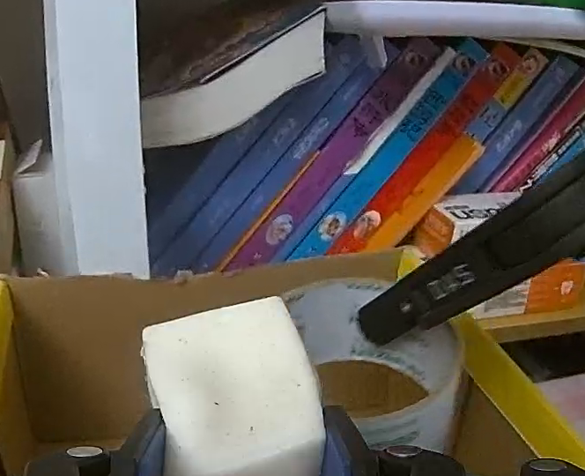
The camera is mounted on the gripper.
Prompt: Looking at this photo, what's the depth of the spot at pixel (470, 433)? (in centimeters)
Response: 31.7

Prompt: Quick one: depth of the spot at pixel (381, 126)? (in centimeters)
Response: 45.4

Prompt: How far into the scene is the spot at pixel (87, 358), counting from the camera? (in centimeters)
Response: 36.0

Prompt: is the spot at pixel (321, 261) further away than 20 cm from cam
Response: yes

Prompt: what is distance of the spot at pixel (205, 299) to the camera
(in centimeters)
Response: 36.6

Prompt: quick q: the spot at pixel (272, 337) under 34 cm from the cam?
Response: yes

